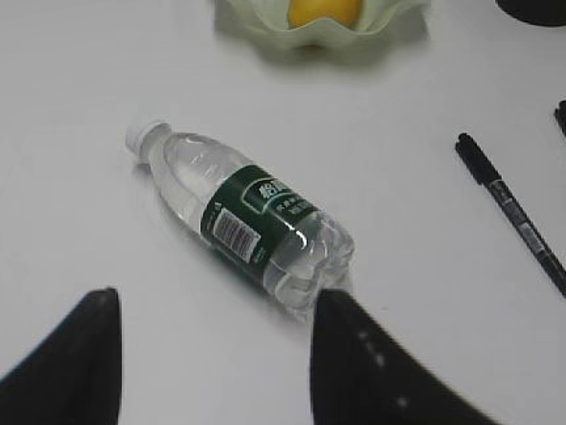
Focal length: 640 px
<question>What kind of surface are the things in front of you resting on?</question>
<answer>They are on a plain white or light grey surface.</answer>
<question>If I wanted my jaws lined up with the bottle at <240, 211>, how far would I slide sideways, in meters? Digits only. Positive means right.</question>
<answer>+0.019</answer>
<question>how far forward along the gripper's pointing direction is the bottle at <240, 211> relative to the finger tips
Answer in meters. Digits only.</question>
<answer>0.249</answer>
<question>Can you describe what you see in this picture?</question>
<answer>A clear plastic bottle with a green label lies on its side, with a black pen to its right, part of a pale wavy-edged dish holding something orange-yellow at the top, and my dark gripper fingers at the bottom.</answer>
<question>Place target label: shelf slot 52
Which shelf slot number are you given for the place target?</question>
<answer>Slot 52</answer>
